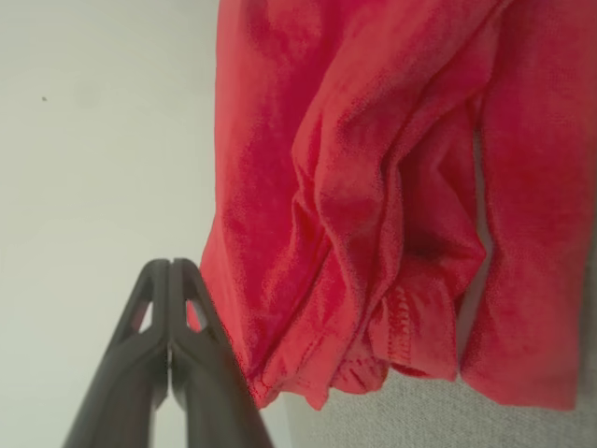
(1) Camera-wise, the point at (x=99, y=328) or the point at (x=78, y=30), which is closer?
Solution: the point at (x=78, y=30)
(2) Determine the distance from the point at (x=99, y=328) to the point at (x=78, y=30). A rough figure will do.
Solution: 38 cm
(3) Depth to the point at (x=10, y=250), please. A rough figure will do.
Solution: 52 cm
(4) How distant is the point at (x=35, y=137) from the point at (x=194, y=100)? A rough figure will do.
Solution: 20 cm
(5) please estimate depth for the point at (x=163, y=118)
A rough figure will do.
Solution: 55 cm
